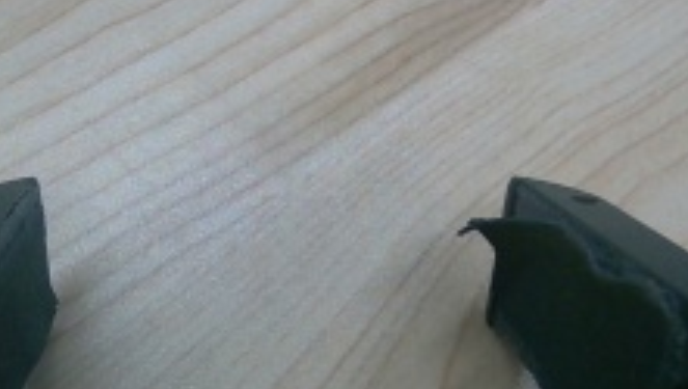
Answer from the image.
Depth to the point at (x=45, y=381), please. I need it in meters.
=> 0.096
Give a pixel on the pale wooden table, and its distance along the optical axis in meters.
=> (x=219, y=57), 0.130 metres
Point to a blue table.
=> no blue table in this image
